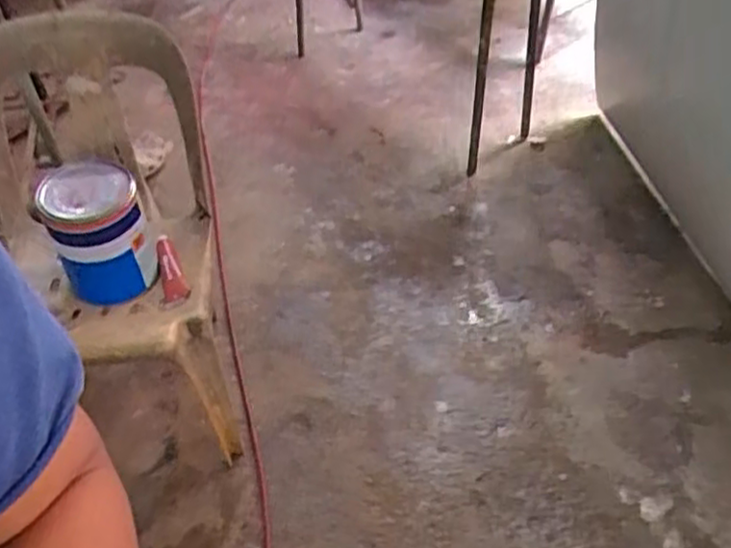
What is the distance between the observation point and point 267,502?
4.721 feet

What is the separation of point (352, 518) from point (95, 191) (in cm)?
76.6

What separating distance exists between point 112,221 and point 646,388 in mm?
1140

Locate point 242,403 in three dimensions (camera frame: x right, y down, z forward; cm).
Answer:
(-25.6, 27.0, 155.3)

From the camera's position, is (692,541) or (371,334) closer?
(692,541)

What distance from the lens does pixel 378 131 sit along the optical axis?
2.265 metres

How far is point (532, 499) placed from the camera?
145.0cm

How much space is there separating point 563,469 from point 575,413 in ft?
0.450

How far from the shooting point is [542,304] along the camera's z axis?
1.776 metres

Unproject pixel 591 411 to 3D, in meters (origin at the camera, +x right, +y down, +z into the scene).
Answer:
(0.481, 0.292, 1.583)

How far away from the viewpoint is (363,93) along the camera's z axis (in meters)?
2.344

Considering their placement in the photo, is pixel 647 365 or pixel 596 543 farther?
pixel 647 365

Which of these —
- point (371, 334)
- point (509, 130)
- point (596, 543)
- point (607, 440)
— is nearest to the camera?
point (596, 543)

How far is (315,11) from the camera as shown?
2.455 metres

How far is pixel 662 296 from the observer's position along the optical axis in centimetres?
177.5

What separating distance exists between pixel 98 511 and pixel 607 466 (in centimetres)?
131.5

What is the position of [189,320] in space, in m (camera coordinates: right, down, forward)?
(-0.302, 0.080, 1.283)

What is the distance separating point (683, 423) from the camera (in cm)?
153.9

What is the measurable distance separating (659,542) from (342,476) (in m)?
0.615

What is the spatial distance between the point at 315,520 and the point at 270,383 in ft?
1.174

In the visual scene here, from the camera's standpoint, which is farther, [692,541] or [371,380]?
[371,380]

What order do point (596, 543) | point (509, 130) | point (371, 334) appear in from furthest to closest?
point (509, 130)
point (371, 334)
point (596, 543)

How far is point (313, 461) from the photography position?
1.525m
